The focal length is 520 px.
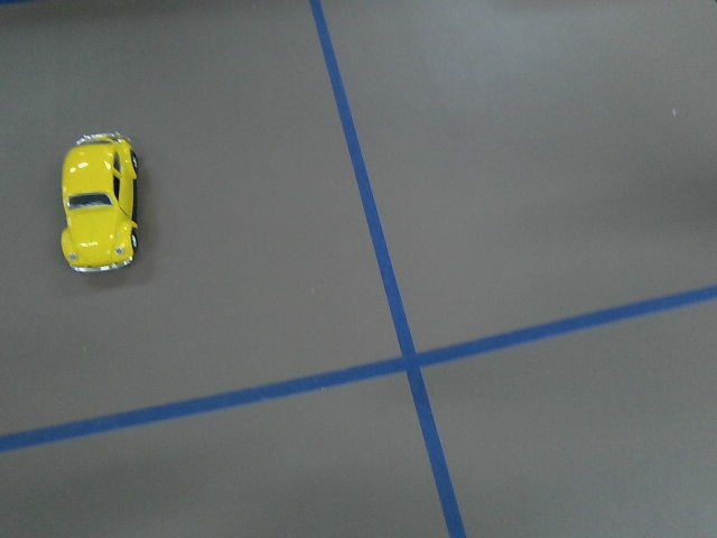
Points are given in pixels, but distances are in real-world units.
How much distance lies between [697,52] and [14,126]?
2.029ft

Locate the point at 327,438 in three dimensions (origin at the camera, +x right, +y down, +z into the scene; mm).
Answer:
(-20, 111, 333)

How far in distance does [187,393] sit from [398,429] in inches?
5.54

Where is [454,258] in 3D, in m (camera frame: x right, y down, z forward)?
(0.072, -0.007, 0.391)

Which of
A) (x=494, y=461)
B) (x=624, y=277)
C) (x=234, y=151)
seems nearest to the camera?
(x=494, y=461)

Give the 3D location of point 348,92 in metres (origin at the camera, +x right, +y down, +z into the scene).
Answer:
(-0.009, -0.153, 0.454)

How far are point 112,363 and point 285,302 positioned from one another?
122 mm

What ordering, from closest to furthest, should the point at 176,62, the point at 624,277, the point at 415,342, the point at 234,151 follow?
the point at 415,342 < the point at 624,277 < the point at 234,151 < the point at 176,62

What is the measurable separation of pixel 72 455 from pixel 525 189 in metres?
0.375

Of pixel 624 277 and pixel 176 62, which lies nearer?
pixel 624 277

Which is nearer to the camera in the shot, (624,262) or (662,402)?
(662,402)

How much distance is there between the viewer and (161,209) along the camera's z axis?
39.9 centimetres

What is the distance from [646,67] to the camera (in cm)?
48.1

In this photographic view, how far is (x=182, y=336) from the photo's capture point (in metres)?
0.357

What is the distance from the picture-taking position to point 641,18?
50.7 centimetres

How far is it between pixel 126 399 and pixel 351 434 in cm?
14.9

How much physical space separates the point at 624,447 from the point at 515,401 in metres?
0.075

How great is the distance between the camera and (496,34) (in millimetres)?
490

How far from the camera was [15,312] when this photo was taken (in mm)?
359

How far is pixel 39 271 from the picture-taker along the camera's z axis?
37.2cm

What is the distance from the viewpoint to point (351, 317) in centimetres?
36.8

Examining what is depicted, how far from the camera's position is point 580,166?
0.431 m

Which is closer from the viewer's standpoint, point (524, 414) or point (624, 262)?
point (524, 414)
